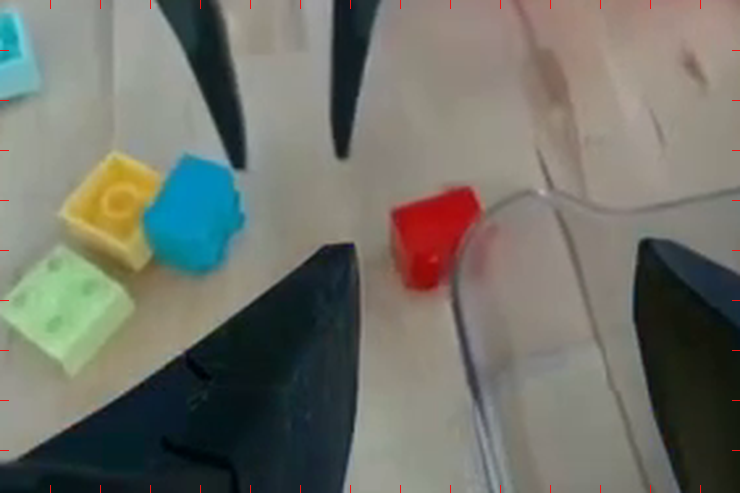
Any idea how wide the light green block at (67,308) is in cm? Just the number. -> 3.7
